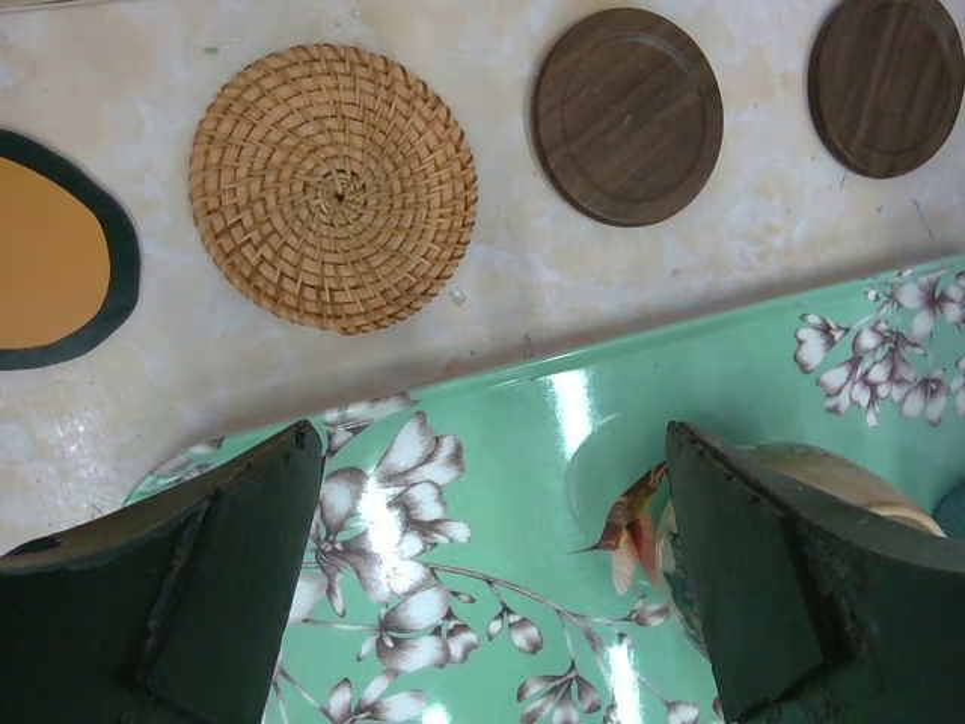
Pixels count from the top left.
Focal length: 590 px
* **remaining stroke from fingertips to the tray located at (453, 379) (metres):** 0.066
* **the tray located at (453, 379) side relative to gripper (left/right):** left
